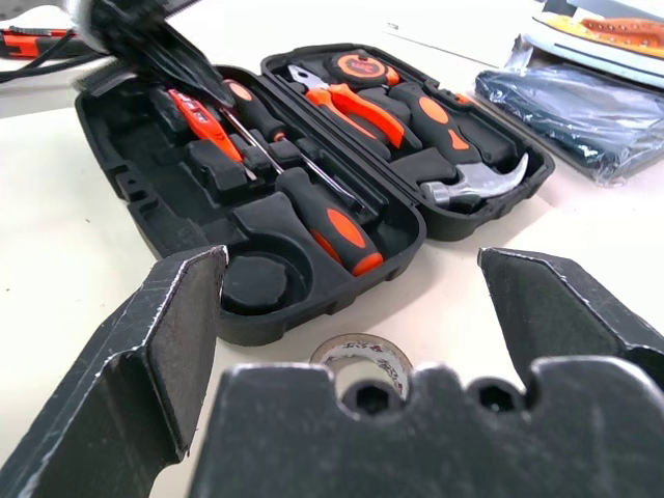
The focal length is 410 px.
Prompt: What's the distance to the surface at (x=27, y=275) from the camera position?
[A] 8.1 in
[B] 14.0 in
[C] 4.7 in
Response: A

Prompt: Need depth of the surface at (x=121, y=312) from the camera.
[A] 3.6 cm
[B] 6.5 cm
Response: B

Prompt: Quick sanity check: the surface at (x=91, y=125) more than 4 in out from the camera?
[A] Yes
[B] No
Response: A

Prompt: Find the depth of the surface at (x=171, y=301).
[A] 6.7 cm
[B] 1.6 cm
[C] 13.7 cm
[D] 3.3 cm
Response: A

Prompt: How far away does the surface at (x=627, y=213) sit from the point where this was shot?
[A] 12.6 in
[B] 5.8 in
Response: A

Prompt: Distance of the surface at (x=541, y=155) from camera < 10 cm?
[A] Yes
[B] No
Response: B

